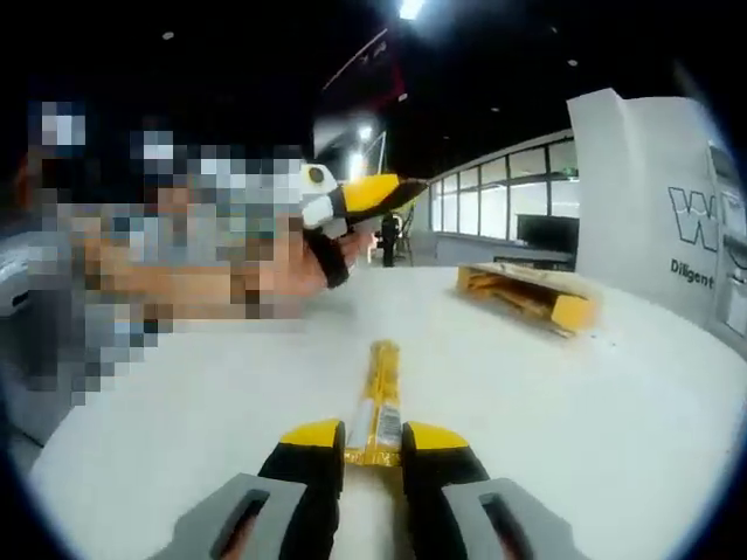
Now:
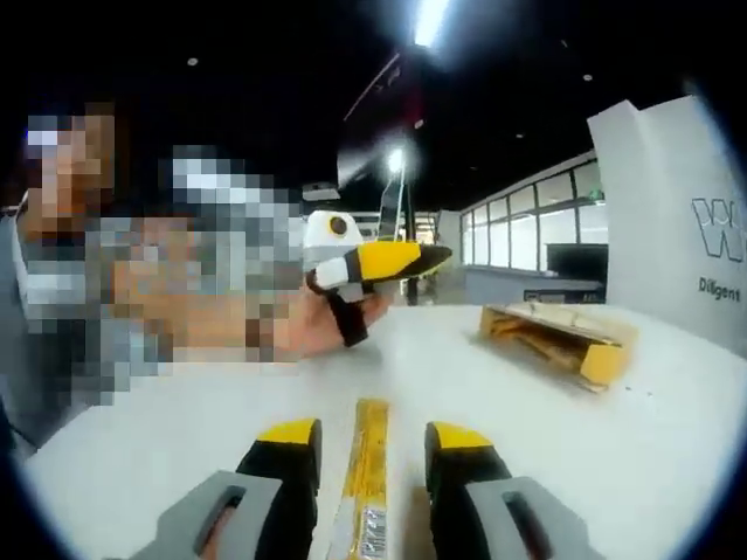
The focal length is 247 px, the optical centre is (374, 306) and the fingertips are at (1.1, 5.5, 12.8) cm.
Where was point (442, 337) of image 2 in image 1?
[421, 292]
